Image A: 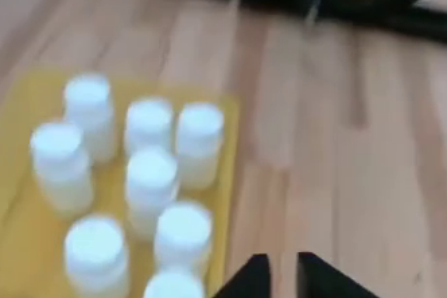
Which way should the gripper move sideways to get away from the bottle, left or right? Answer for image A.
right
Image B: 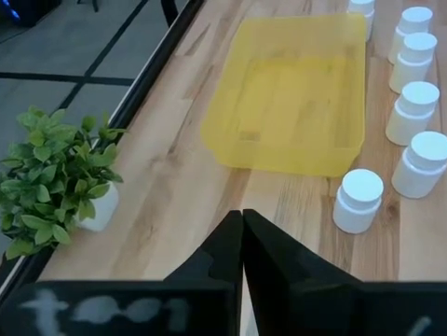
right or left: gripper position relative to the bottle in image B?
left
